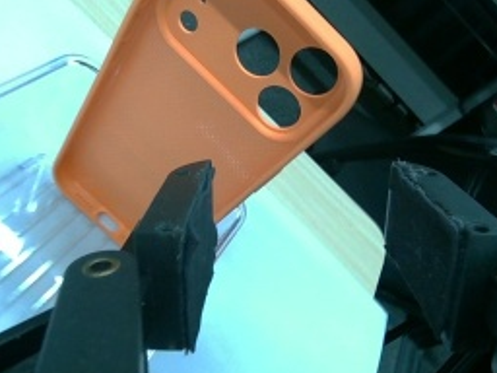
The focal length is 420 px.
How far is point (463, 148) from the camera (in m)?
0.457
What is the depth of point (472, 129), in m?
1.578
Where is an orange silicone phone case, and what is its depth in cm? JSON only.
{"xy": [173, 115], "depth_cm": 16.2}
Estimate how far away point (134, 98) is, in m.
0.165
